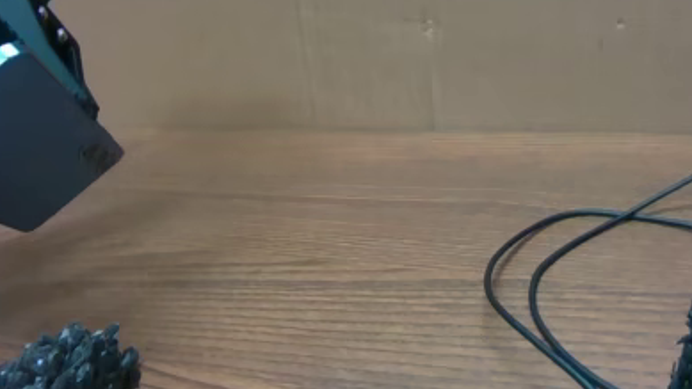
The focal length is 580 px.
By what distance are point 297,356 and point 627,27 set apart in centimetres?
43.1

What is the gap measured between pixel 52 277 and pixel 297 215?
0.674ft

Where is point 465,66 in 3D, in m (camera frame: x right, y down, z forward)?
(0.130, -0.139, 0.608)

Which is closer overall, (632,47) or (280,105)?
(632,47)

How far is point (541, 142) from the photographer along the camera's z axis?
0.58 m

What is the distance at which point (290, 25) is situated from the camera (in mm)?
663

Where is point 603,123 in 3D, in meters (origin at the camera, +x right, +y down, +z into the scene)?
(0.271, -0.074, 0.581)

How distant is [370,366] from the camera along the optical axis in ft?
1.17

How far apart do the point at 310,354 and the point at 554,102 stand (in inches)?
14.97

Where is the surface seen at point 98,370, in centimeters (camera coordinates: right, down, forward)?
(-3.8, 2.7, 9.5)

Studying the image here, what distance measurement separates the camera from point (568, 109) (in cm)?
58.8

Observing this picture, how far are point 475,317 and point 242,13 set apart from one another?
0.47m

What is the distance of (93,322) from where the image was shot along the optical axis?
442mm

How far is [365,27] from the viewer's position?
0.63 m

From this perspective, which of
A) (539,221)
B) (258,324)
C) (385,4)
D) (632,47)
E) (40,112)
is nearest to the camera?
(40,112)

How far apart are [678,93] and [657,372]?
13.42 inches

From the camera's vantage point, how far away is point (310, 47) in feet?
2.18

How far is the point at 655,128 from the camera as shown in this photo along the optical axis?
0.56 metres

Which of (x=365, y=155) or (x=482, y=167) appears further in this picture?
(x=365, y=155)

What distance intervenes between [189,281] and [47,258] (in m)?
0.15

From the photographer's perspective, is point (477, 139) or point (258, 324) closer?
point (258, 324)

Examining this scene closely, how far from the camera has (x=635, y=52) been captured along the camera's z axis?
0.54m

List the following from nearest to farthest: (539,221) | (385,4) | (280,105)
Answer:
(539,221), (385,4), (280,105)
